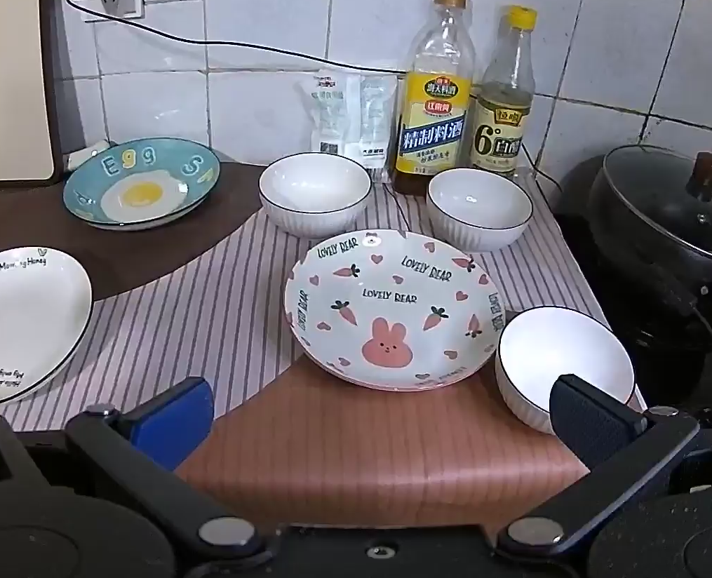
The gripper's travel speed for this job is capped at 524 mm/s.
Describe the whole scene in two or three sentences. Several plates and three white bowls with dark rims sit on a counter partly covered by a striped cloth. Two bottles with Chinese labels and a white packet stand against a tiled wall, and a dark pan with a glass lid is on the right. The gripper's two fingers reach in from the bottom of the view.
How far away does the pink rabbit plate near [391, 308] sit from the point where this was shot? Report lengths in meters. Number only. 0.497
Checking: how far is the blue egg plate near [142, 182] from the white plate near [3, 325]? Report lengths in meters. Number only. 0.263
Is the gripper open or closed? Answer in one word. Open
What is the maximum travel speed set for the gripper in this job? The maximum travel speed is 524 mm/s.
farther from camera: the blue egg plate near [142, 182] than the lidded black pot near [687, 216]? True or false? true
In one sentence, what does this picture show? A two-fingered gripper faces a kitchen counter holding decorated plates, white bowls, two bottles and a white packet, with a lidded pan off to the right.
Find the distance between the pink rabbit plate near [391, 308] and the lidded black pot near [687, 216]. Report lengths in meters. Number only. 0.336
